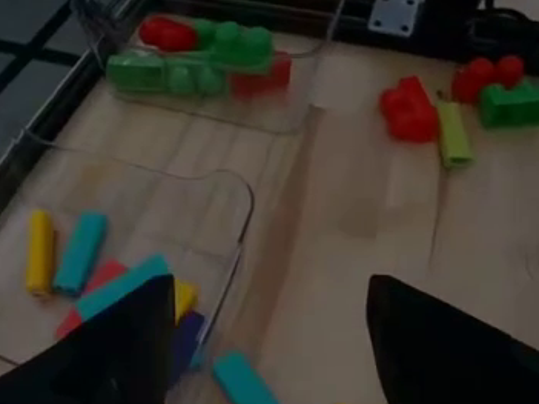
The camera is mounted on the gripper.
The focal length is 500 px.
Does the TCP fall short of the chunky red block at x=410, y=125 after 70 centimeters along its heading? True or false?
false
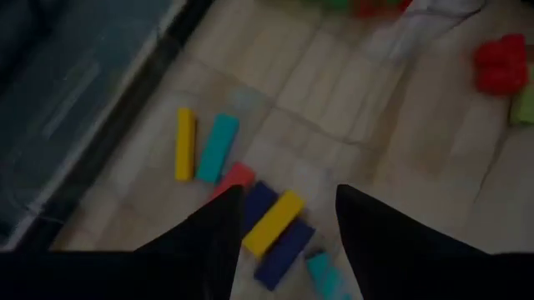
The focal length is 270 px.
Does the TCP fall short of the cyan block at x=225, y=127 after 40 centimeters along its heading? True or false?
false
